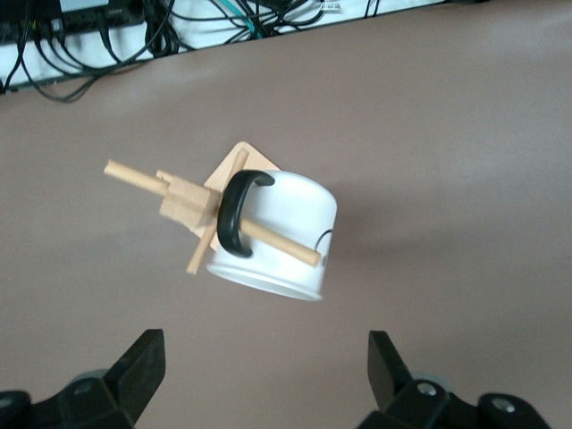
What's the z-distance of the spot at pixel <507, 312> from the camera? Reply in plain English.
The estimated depth of the spot at pixel <507, 312> from the camera is 54.6 centimeters.
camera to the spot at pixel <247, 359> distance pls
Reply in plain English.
In camera coordinates, the spot at pixel <247, 359> has a depth of 55.0 centimeters.
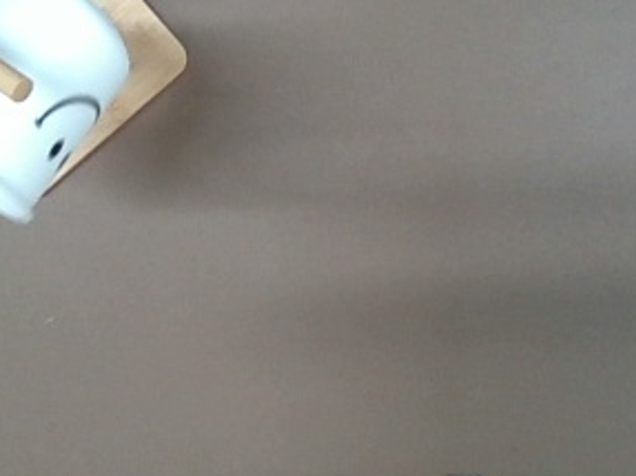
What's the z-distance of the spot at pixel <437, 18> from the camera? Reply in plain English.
The estimated depth of the spot at pixel <437, 18> from the camera is 62.6 centimeters.
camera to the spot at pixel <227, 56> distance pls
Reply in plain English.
In camera coordinates, the spot at pixel <227, 56> has a depth of 61.7 centimeters.
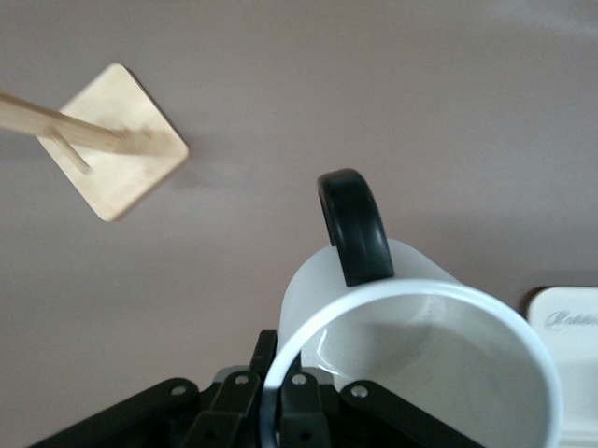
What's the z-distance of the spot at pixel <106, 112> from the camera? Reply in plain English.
The estimated depth of the spot at pixel <106, 112> from the camera is 49.4 centimeters.
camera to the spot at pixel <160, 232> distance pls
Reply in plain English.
In camera coordinates, the spot at pixel <160, 232> has a depth of 51.2 centimeters.
